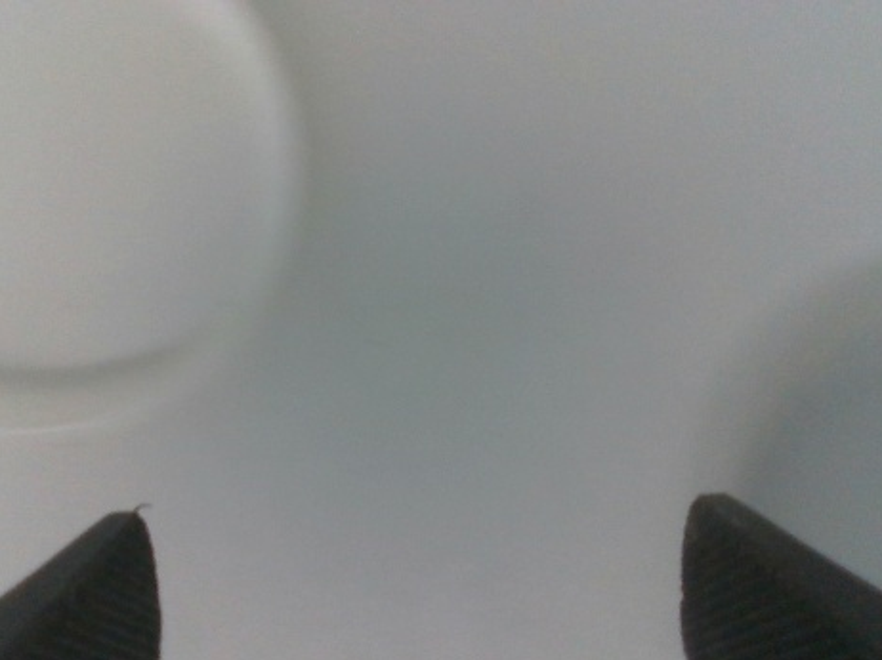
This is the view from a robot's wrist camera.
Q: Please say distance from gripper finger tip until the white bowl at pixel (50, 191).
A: Approx. 0.239 m.
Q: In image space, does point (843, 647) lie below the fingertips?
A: Yes.
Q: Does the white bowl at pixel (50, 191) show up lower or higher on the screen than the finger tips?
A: Higher.
